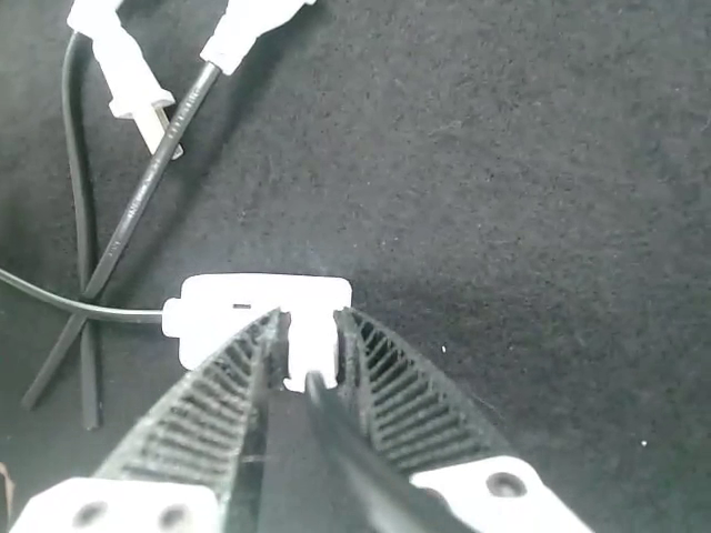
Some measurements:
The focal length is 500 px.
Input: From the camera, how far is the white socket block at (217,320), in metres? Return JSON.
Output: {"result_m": 0.133}
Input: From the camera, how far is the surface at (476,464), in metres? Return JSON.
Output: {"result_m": 0.081}
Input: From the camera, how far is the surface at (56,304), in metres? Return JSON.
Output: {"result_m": 0.169}
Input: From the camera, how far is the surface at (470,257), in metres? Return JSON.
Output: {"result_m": 0.155}
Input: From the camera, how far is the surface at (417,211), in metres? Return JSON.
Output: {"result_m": 0.156}
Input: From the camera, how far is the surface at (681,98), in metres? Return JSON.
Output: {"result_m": 0.146}
